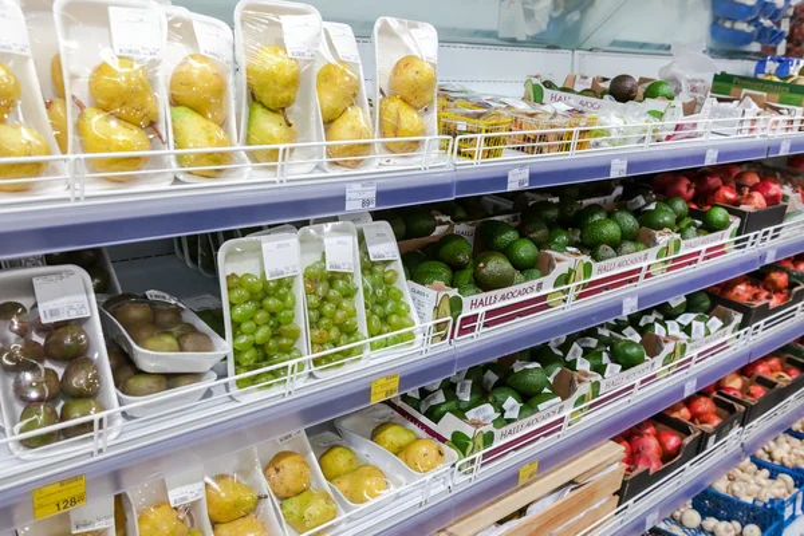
At its longest, the green pear near (198, 140) measures roughly 0.1 meters.
Side to side, the width of the green grape bunch near (263, 327) is about 0.1 meters.
Of the green pear near (198, 140) and the cardboard box near (667, 468), the one nearer the lens is the green pear.
